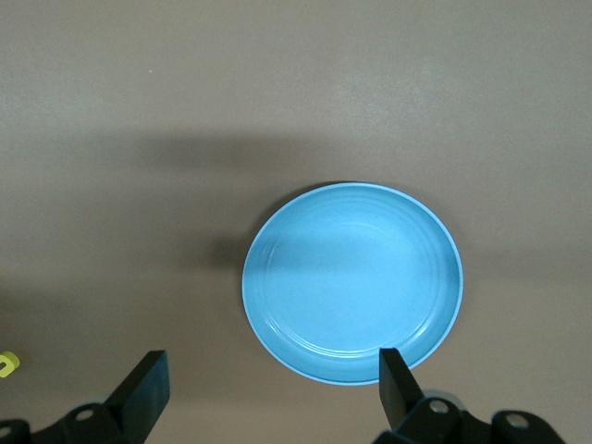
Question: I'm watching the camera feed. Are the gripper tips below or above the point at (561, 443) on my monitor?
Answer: above

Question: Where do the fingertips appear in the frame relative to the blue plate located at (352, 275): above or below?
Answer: below

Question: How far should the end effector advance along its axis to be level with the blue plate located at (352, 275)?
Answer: about 17.3 cm

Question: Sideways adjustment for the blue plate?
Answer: 6.4 cm right

